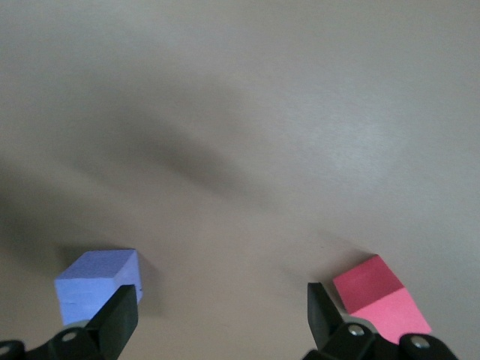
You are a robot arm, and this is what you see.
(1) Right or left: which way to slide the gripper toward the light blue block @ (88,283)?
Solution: Left
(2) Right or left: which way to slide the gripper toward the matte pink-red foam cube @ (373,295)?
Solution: Right
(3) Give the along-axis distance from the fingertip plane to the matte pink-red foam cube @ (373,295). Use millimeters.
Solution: 109mm
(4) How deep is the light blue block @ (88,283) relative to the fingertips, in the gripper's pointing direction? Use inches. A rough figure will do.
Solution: 4in
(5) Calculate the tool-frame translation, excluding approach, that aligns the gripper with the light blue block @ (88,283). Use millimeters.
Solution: 135mm left; 51mm down
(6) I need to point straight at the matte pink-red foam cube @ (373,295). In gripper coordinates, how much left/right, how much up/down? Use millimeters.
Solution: 141mm right; 65mm down
